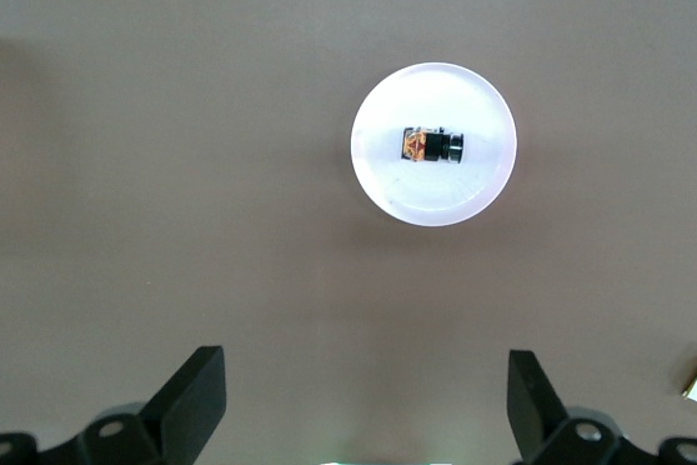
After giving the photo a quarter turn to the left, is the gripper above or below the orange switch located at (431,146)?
below
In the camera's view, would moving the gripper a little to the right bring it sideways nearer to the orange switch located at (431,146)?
yes
